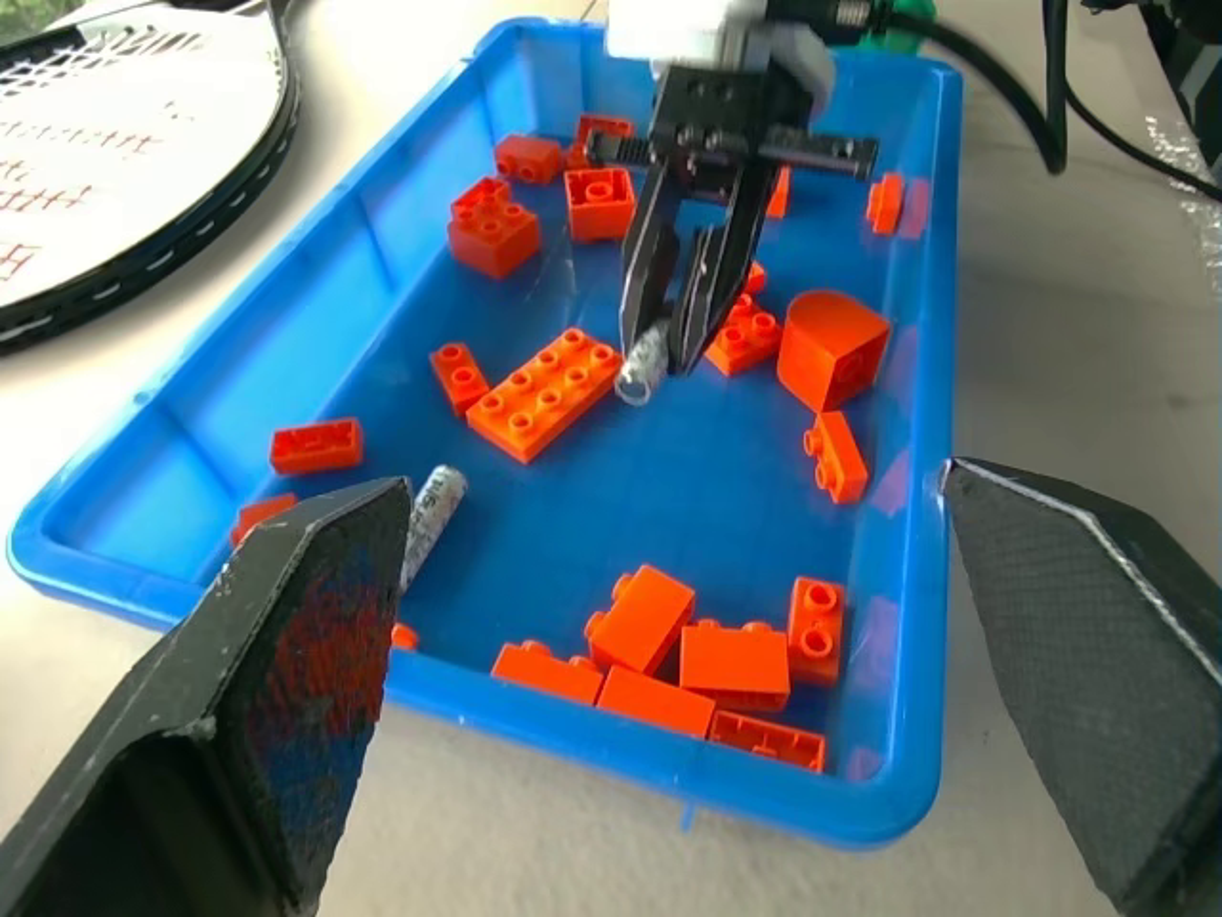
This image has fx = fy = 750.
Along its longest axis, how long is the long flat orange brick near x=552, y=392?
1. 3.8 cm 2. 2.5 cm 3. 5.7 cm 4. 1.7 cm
3
